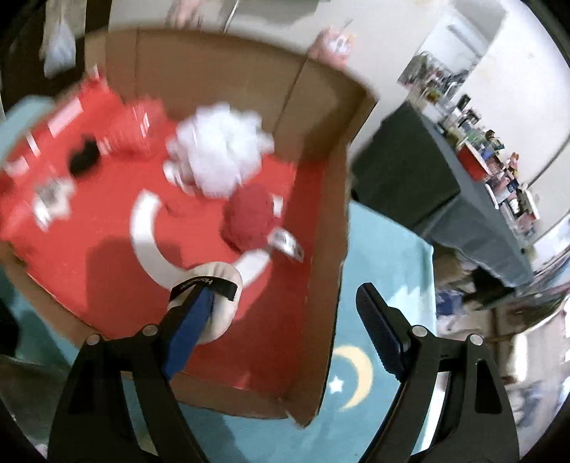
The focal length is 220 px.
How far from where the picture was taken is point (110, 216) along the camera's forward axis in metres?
0.16

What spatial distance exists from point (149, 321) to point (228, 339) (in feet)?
0.21

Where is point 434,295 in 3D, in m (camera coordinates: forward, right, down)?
(0.239, 0.207, 0.093)

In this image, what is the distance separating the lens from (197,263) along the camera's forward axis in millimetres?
173

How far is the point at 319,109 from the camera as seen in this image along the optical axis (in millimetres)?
207

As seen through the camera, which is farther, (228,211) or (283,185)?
(283,185)

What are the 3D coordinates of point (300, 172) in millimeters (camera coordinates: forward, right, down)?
(269, 22, -68)

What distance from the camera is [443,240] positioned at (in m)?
0.58

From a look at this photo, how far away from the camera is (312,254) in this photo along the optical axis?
18.3 cm

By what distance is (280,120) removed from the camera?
0.23m

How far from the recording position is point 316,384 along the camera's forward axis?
0.09m

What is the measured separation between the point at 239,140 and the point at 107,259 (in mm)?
160

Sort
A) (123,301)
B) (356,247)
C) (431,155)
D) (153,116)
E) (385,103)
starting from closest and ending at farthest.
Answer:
(123,301), (153,116), (356,247), (431,155), (385,103)

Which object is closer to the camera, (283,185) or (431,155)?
(283,185)

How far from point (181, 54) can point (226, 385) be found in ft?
1.05

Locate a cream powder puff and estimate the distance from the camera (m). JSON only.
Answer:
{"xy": [217, 303], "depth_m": 0.112}

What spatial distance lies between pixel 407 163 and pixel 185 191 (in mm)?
782

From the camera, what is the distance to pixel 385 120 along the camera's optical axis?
0.95 metres
